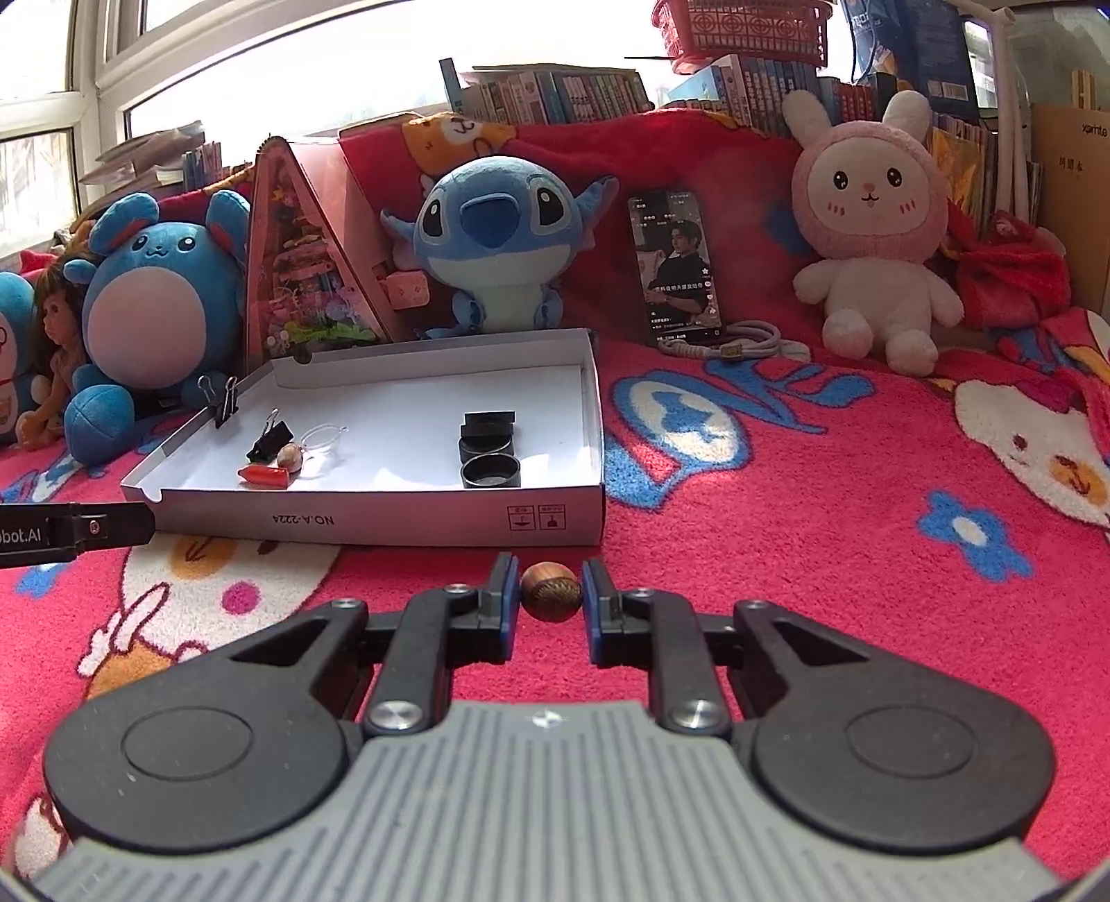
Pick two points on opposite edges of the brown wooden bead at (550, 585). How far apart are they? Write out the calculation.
Real span ≈ 1.5 cm
Endpoints: (550, 561), (550, 622)
Span in the image = 622 − 561 = 61 px
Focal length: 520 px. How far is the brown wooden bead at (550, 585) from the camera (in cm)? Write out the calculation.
Distance from the camera = focal length × real span / span in the image = 520 × 1.5 / 61 = 12.8 cm
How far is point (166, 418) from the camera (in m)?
0.43
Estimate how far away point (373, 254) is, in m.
0.46
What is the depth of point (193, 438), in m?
0.33
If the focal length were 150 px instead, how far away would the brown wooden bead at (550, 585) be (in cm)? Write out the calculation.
Distance from the camera = focal length × real span / span in the image = 150 × 1.5 / 61 = 3.7 cm
